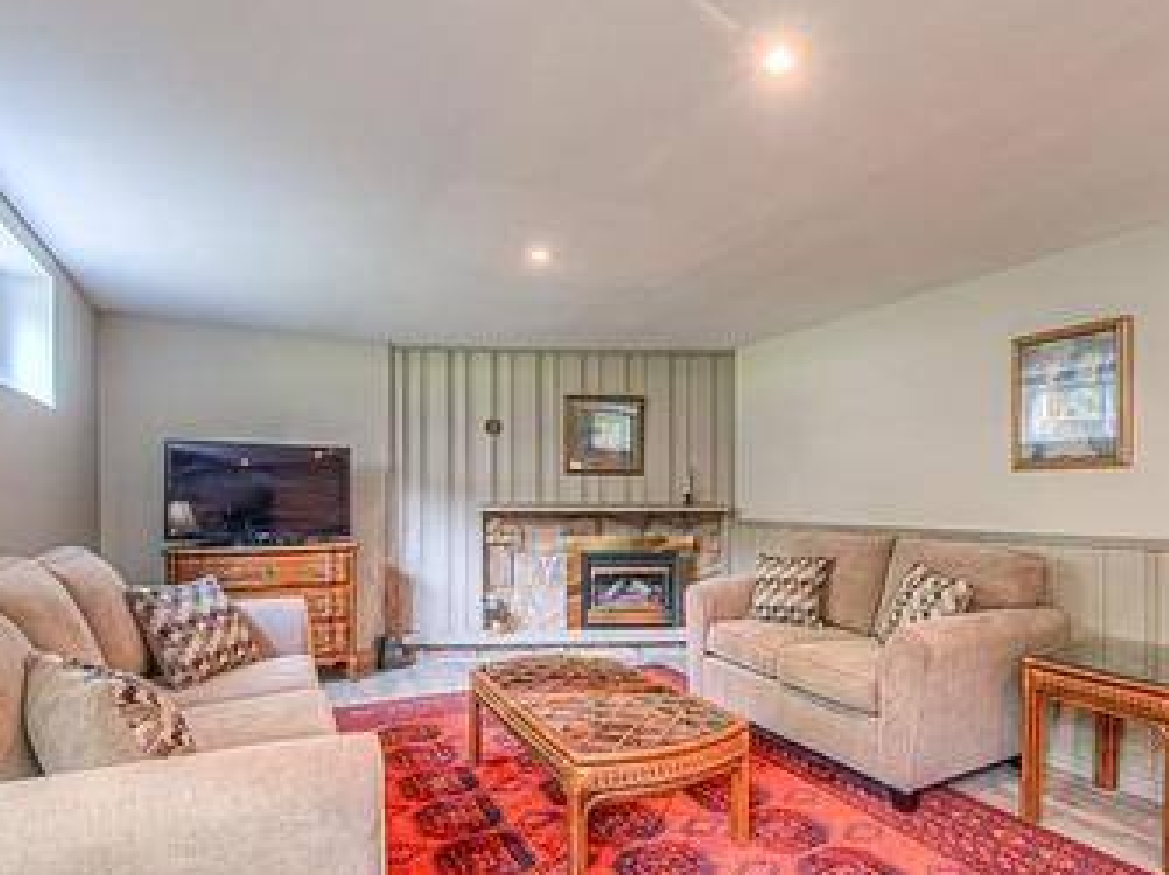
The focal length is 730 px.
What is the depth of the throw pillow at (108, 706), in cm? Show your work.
Edges: (24, 725), (190, 725)
True size ~ 31.6 cm
Apparent size = 190 - 24 = 166 px
Distance from the camera = focal length * true size / apparent size = 730 * 31.6 / 166 = 139.0 cm
